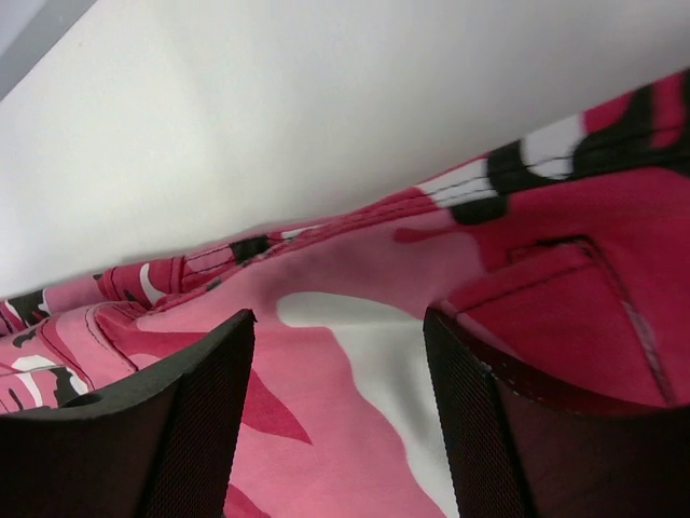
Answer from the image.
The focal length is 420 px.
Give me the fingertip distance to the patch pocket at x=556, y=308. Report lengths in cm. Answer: around 7.1 centimetres
